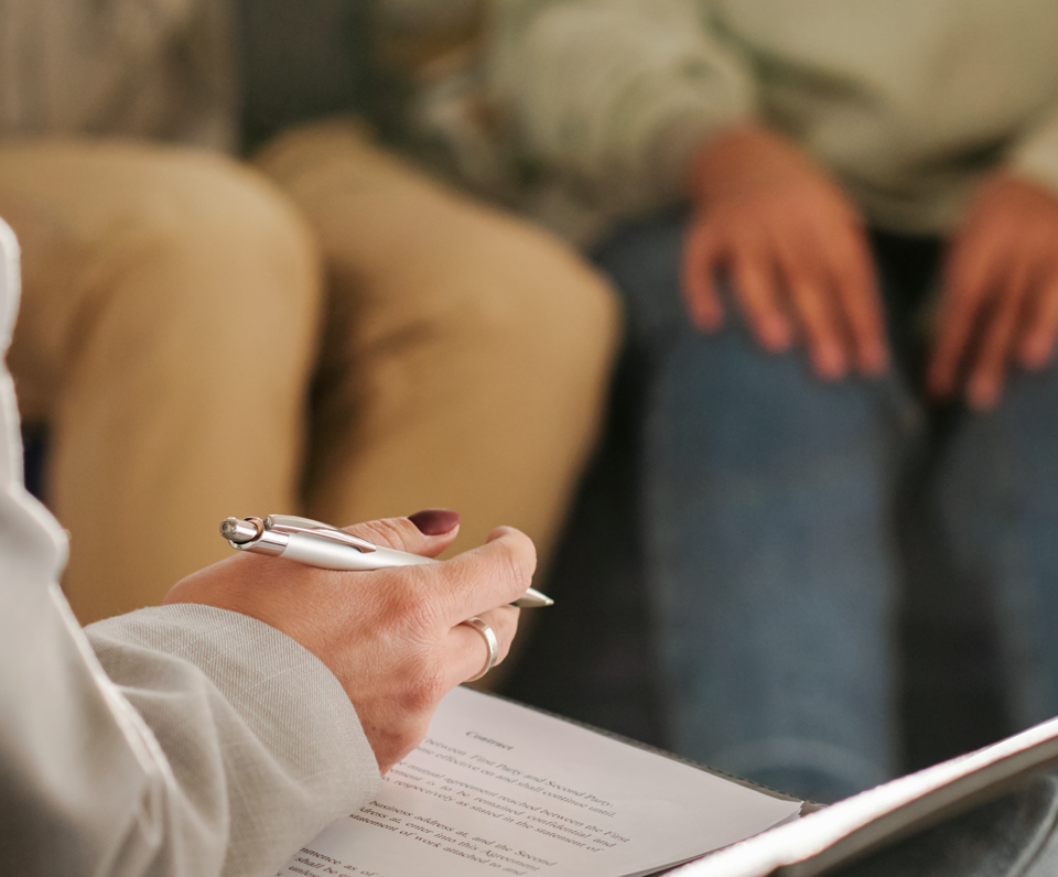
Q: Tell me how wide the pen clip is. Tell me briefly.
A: Close to 0.005 m.
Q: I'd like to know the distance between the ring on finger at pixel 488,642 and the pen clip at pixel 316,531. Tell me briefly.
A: Somewhere around 0.078 m.
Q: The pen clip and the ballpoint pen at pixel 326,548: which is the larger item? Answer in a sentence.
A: The ballpoint pen is bigger.
